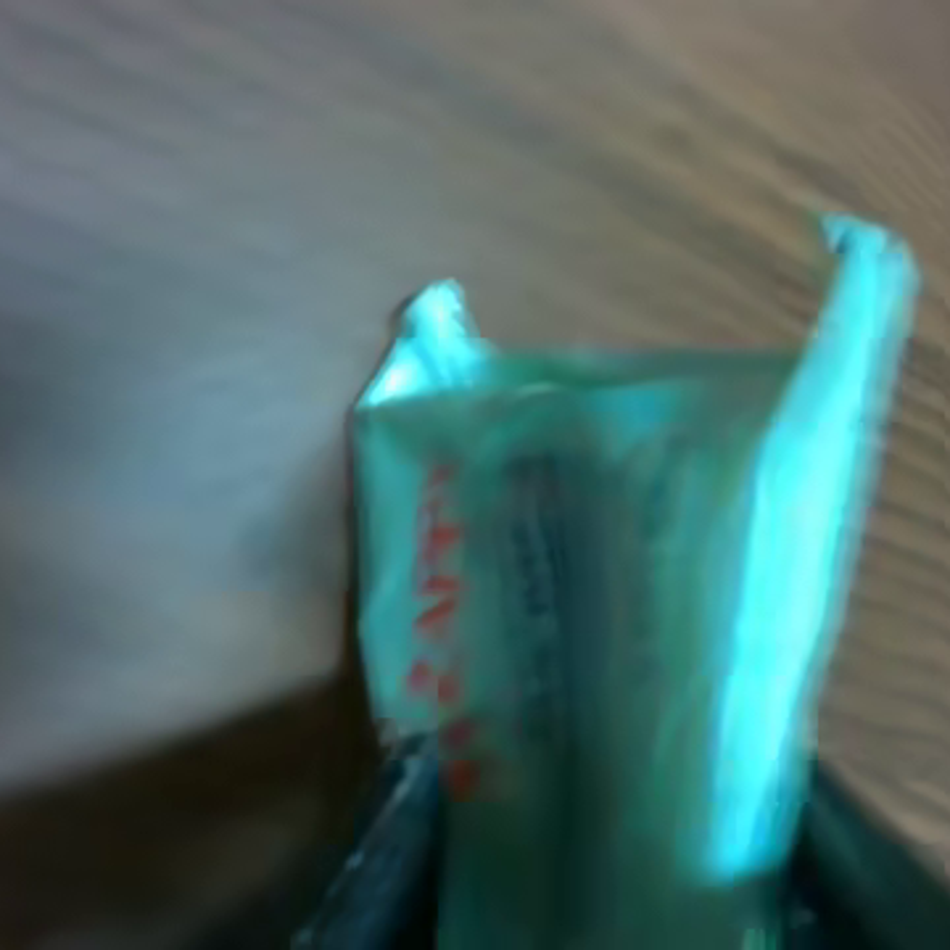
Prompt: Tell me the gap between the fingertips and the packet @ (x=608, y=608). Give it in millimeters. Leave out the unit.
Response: 22

